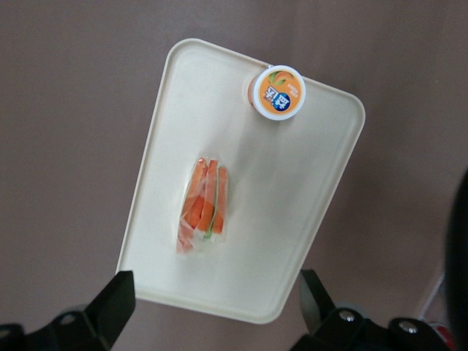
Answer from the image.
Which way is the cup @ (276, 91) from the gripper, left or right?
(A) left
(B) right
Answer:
(B) right
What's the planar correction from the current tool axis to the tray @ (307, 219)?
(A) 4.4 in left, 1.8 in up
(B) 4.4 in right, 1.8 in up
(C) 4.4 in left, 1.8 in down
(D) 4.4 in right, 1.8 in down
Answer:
(D) 4.4 in right, 1.8 in down
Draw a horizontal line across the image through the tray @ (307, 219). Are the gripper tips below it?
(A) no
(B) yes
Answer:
(B) yes
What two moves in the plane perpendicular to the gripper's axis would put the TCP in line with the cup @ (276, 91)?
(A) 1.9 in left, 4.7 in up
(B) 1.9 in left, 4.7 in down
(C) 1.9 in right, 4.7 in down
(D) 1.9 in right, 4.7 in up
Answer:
(D) 1.9 in right, 4.7 in up
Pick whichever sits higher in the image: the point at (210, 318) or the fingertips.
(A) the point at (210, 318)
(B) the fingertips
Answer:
(B) the fingertips
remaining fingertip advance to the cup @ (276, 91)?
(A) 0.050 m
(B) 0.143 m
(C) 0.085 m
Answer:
(B) 0.143 m
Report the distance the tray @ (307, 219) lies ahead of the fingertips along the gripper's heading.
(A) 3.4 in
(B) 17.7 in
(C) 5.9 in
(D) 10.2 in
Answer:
(D) 10.2 in
